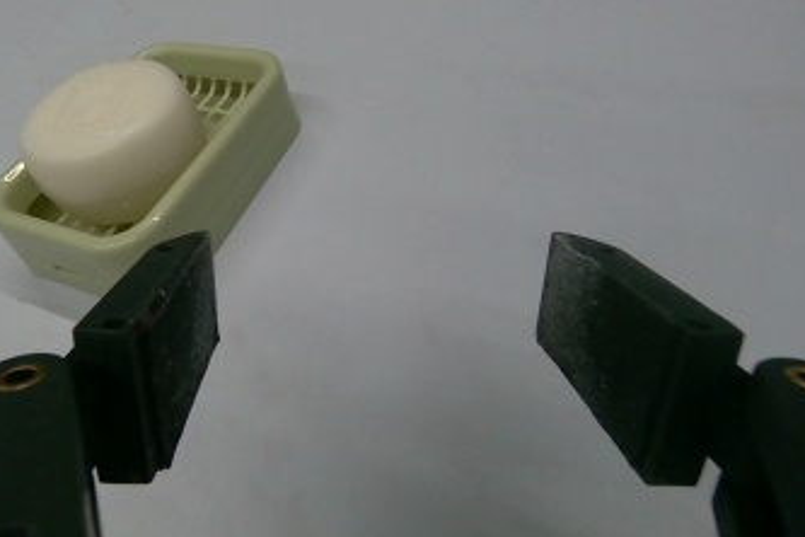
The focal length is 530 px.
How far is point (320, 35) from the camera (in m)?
0.298
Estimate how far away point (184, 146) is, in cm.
19.1
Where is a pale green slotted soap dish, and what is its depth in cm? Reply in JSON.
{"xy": [250, 112], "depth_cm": 20.9}
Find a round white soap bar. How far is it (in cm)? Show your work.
Pixel: (112, 134)
Endpoints: (51, 199), (175, 76)
Size in the image = sqrt((175 - 51)^2 + (199 - 76)^2) = 175 px
Real size ≈ 6.3 cm
Depth = focal length * real size / size in the image = 530 * 6.3 / 175 = 19.1 cm
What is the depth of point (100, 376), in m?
0.068
